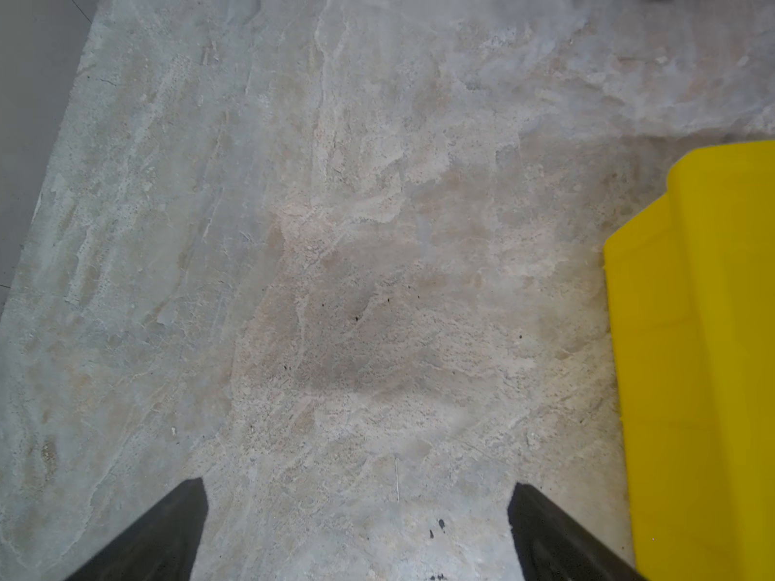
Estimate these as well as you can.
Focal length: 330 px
Q1. The yellow bin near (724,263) is the target. How far do I shift sideways and vertically to align, in metres? Reply in plain English.
A1. Shift 0.155 metres right and 0.037 metres up.

Q2. How much approach distance remains between the fingertips and the yellow bin, in metres? Reply in plain English.
A2. 0.069 metres more.

